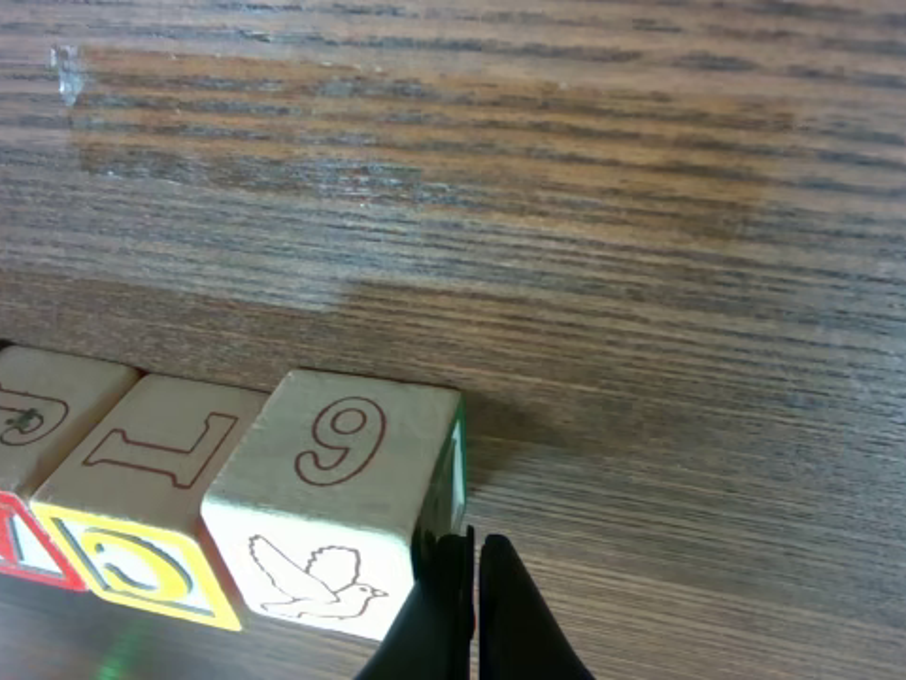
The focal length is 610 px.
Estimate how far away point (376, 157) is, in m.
0.077
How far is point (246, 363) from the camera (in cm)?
10.6
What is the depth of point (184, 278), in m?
0.097
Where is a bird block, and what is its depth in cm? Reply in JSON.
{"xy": [336, 493], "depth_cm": 8.3}
